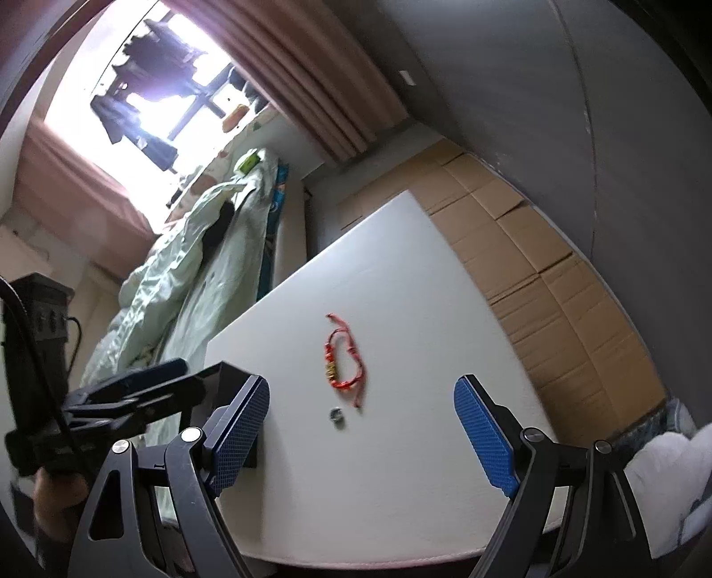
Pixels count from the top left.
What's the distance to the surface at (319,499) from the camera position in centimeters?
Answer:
18.3
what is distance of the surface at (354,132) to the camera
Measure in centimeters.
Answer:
131.6
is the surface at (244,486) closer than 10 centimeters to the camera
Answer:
no
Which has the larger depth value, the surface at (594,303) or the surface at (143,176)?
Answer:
surface at (143,176)
